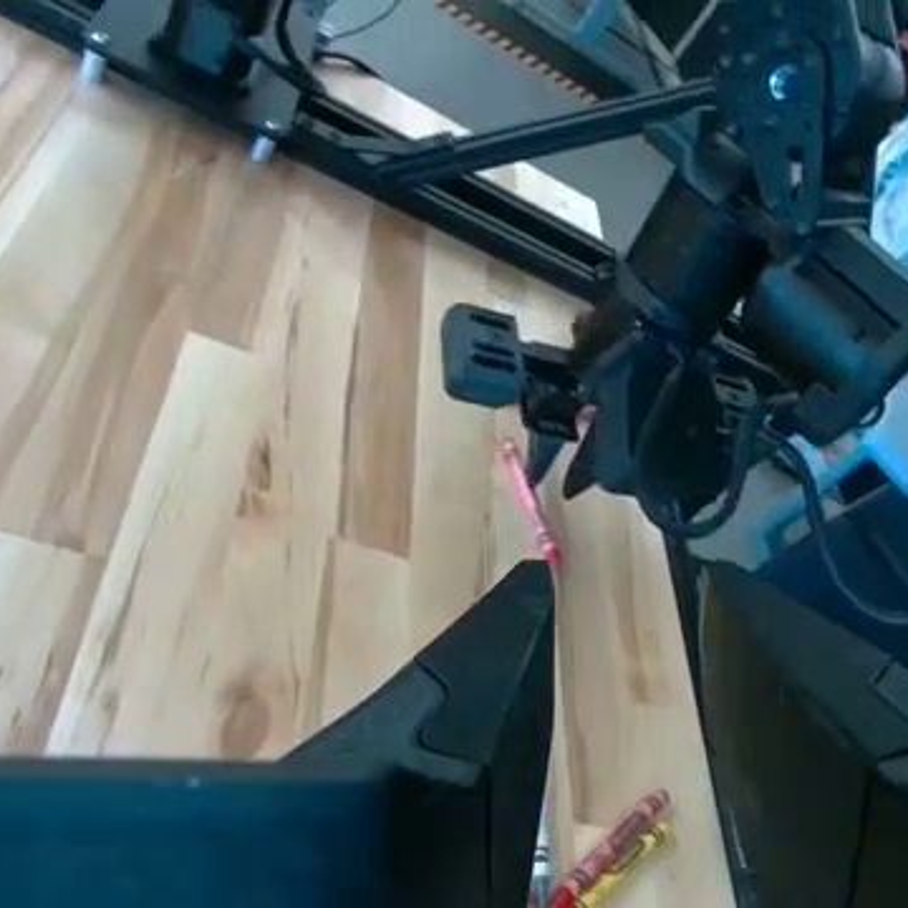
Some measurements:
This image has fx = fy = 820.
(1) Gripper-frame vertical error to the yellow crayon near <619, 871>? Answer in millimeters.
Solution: It's 248 mm down.
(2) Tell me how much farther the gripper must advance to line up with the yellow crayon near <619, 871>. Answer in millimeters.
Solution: 189 mm or so.
